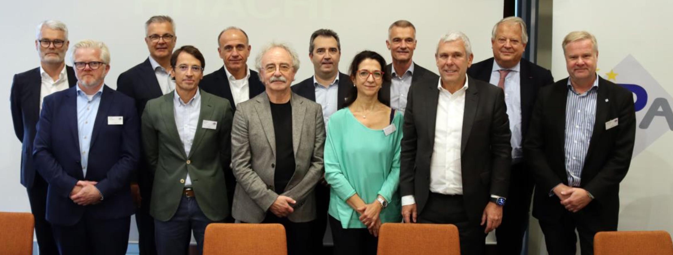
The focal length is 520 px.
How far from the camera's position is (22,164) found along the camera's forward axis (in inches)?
133

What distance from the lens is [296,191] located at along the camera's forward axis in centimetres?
284

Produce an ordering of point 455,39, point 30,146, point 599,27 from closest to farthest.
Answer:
1. point 455,39
2. point 30,146
3. point 599,27

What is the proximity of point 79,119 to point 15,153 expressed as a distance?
6.71 ft

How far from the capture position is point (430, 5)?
4289 mm

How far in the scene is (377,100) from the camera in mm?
2932

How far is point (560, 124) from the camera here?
2916 mm

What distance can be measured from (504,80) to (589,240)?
108 centimetres

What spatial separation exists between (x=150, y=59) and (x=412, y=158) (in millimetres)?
1984

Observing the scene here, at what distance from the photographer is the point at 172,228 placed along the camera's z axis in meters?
2.96

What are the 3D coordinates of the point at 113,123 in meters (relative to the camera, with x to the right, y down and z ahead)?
(-1.25, -0.02, 2.94)

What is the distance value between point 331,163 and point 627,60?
248 centimetres

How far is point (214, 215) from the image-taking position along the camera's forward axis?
298cm

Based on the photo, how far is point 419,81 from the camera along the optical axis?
9.40 feet

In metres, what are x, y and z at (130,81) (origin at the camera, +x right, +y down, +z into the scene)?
(-1.37, -0.31, 3.49)

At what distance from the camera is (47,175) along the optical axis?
2885mm

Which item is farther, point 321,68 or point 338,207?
point 321,68

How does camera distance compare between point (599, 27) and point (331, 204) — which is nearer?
point (331, 204)

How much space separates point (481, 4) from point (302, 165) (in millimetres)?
2292

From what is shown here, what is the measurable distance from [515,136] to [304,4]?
2.05 metres

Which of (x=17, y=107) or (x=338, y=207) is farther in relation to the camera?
(x=17, y=107)

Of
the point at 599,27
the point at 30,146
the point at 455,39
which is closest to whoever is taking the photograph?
the point at 455,39

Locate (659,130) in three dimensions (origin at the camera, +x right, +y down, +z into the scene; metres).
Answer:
(2.35, 0.02, 3.81)
